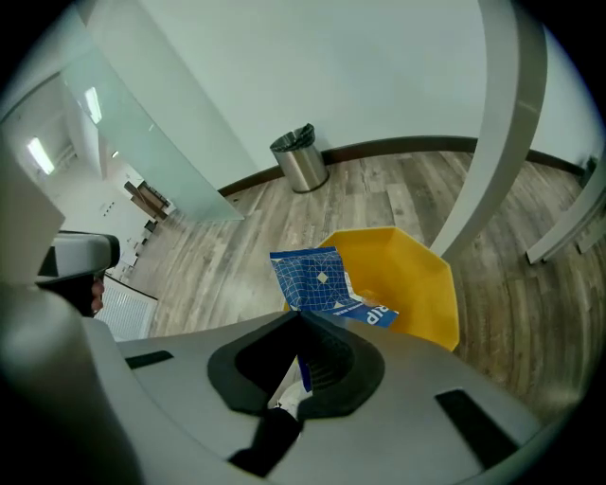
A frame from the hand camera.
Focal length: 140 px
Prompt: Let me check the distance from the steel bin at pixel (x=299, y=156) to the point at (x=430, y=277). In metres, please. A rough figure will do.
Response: 0.69 meters

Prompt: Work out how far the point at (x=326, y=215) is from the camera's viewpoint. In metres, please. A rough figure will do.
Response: 0.66 meters

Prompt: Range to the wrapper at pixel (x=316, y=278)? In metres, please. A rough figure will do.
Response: 0.14 meters

